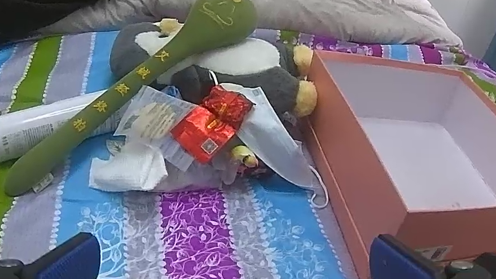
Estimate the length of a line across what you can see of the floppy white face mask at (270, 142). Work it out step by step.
Real span ≈ 5.0 cm
Edges: (255, 154), (287, 130)
Span in the image = sqrt((287 - 255)^2 + (154 - 130)^2) = 40 px
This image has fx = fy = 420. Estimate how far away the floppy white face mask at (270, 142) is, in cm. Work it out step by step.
Distance = focal length * real span / span in the image = 420 * 5.0 / 40 = 52.5 cm
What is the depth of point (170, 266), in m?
0.430
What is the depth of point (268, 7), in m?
0.857
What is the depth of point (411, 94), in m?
0.708
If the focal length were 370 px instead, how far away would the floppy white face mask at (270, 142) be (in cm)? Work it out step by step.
Distance = focal length * real span / span in the image = 370 * 5.0 / 40 = 46.2 cm
